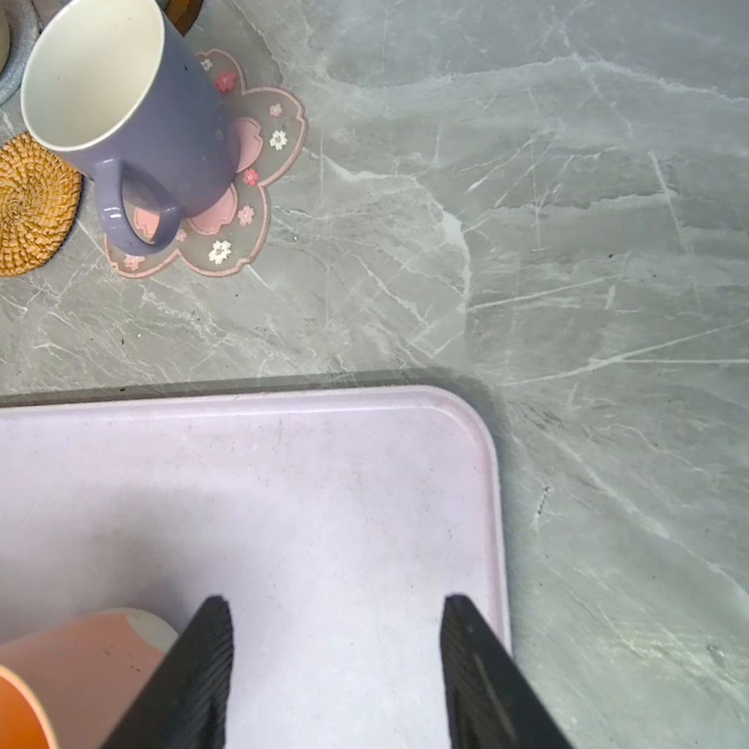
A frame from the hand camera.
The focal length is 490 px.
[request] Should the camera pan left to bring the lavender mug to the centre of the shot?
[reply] yes
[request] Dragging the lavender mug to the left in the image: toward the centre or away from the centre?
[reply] away from the centre
